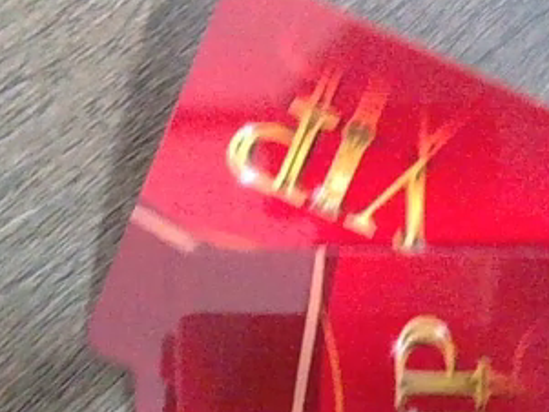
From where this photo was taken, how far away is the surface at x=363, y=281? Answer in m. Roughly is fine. Approximately 0.09 metres.
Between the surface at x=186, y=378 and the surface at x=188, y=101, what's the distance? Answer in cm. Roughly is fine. Approximately 4 centimetres.
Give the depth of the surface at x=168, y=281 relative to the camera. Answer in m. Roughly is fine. Approximately 0.10 metres.
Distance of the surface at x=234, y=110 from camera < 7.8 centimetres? No.
